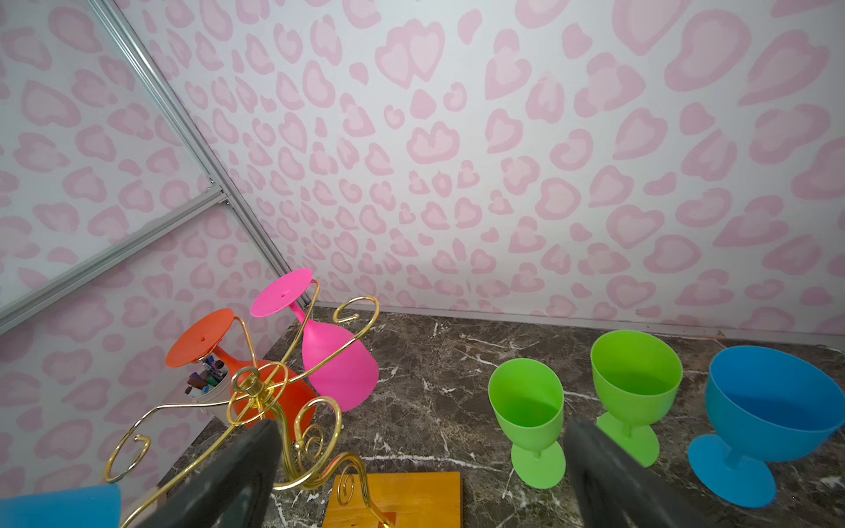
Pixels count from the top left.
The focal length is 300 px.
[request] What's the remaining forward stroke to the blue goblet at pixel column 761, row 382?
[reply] 157 mm
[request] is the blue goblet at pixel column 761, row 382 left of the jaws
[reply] no
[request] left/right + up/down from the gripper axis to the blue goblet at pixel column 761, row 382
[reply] right 357 mm and down 150 mm
